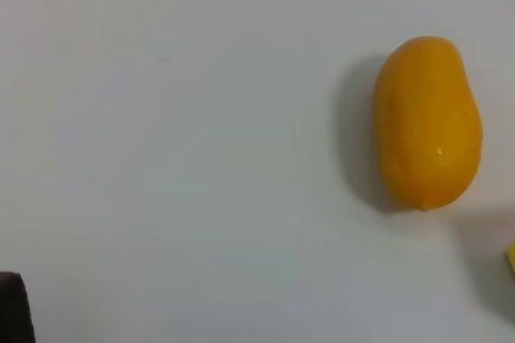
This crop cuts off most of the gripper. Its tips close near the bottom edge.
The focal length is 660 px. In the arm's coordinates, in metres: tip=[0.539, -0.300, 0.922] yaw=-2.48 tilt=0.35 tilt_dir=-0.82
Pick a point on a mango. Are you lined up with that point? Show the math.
Mango: at (428, 122)
Where the gripper would land: (307, 209)
Offset right in the picture ≈ 0.047 m
Offset up in the picture ≈ 0.037 m
Picture right, in the arm's axes = (cos(yaw), sin(yaw)) = (cos(-2.48), sin(-2.48)) = (-0.789, -0.614)
Picture up, in the arm's axes = (-sin(yaw), cos(yaw)) = (0.614, -0.789)
Move = offset right × picture right + offset up × picture up = 0.047 × (-0.789, -0.614) + 0.037 × (0.614, -0.789) = (-0.014, -0.058) m
New position = tip + move = (0.539, -0.300) + (-0.014, -0.058) = (0.525, -0.358) m
Distance to move = √((-0.014)² + (-0.058)²) = 0.060 m
Lined up (within 0.02 m)? 0.060 ≥ 0.02, so no
